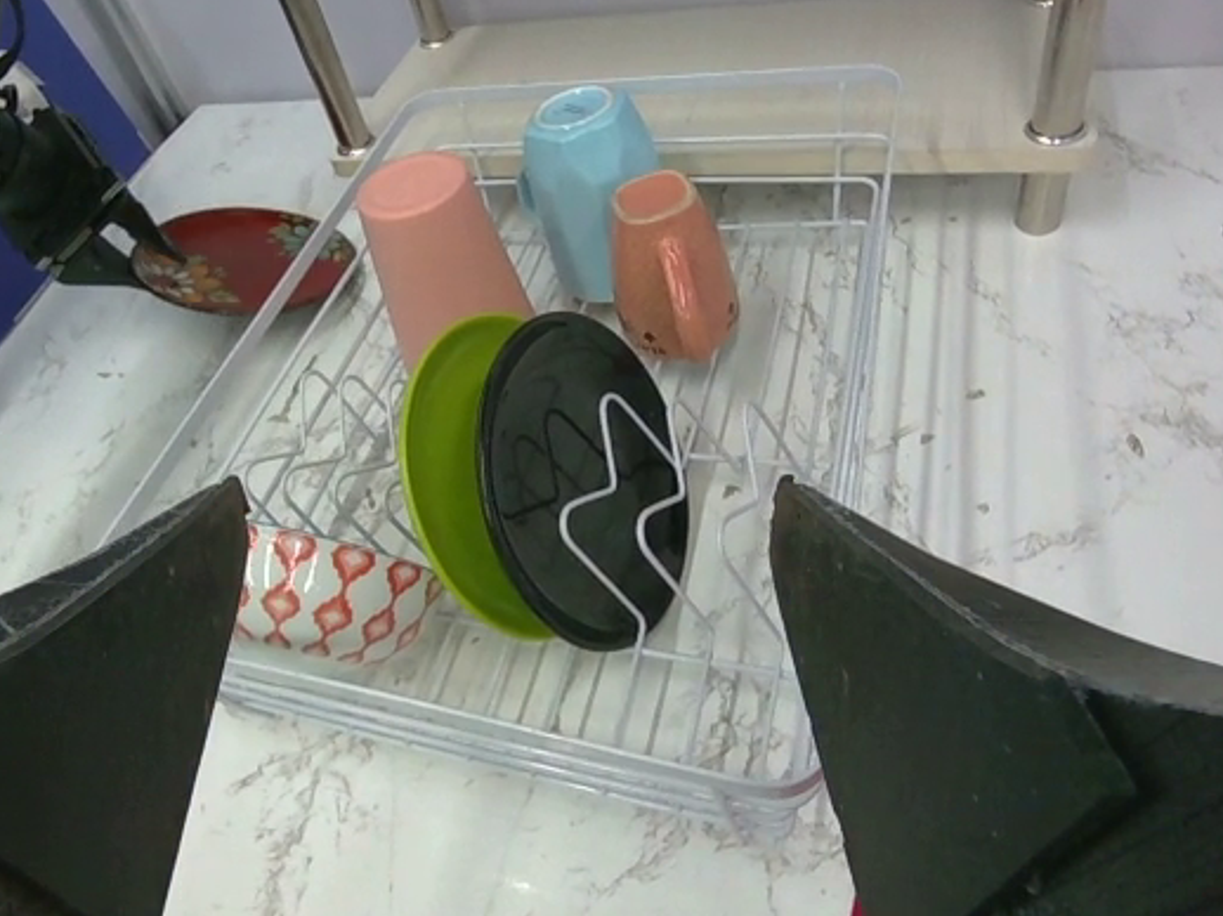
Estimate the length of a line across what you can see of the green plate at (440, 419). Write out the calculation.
Real size ≈ 12.6 cm
Opposite edges: (455, 327), (482, 619)
Size in pixels = √((482 - 455)² + (619 - 327)²) = 293 px
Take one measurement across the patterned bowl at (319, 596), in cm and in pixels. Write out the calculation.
Real size ≈ 4.6 cm
Opposite edges: (324, 656), (348, 543)
Size in pixels = √((348 - 324)² + (656 - 543)²) = 116 px
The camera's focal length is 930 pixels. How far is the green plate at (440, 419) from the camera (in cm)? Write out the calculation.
Depth = focal length · real size / size in pixels = 930 · 12.6 / 293 = 40.0 cm
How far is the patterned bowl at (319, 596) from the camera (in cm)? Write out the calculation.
Depth = focal length · real size / size in pixels = 930 · 4.6 / 116 = 36.9 cm
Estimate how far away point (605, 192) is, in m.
0.51
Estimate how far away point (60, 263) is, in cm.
58.1
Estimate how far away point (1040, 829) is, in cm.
7.3
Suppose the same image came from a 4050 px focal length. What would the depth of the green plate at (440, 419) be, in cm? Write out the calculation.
Depth = focal length · real size / size in pixels = 4050 · 12.6 / 293 = 174.2 cm
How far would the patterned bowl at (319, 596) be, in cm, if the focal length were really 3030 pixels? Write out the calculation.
Depth = focal length · real size / size in pixels = 3030 · 4.6 / 116 = 120.2 cm
